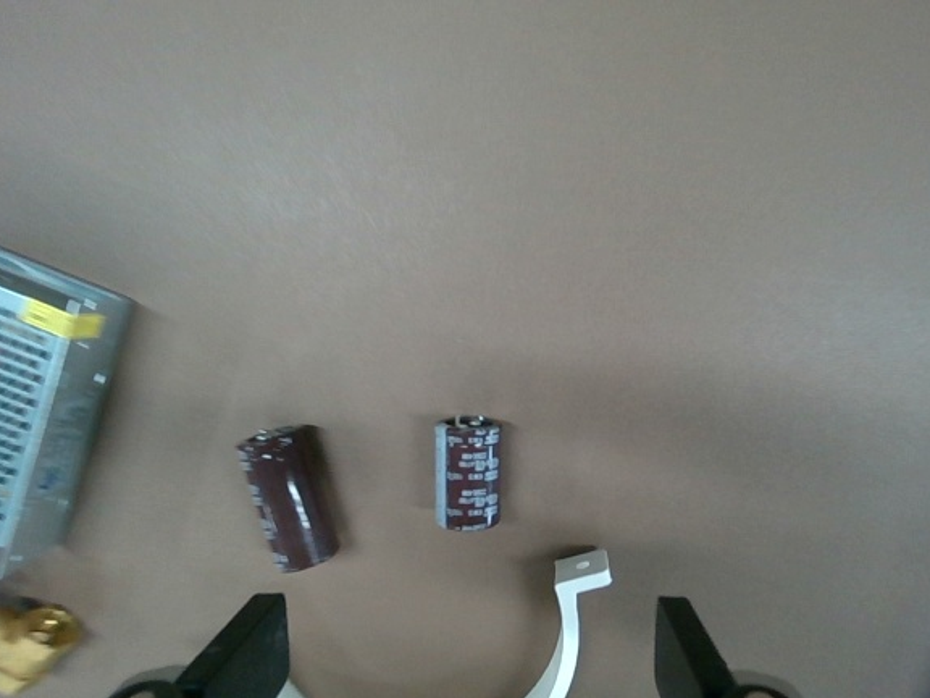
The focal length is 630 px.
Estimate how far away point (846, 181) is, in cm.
27.7
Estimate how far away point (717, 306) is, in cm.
28.6
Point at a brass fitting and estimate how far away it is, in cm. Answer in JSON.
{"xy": [21, 639], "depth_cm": 29.1}
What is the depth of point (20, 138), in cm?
27.5
